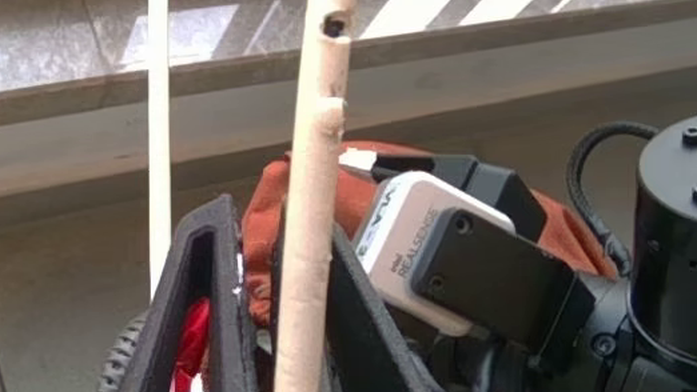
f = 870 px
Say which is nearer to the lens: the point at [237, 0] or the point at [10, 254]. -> point at [237, 0]
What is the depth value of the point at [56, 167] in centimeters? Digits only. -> 74
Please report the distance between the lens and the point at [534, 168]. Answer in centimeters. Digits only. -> 112
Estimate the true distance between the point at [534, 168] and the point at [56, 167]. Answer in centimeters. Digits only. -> 61
